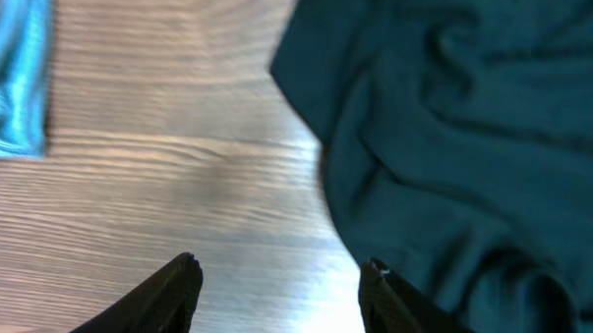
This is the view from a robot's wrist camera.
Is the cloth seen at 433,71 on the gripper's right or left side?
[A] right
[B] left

A

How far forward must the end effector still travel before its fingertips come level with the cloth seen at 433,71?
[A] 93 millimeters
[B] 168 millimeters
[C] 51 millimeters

B

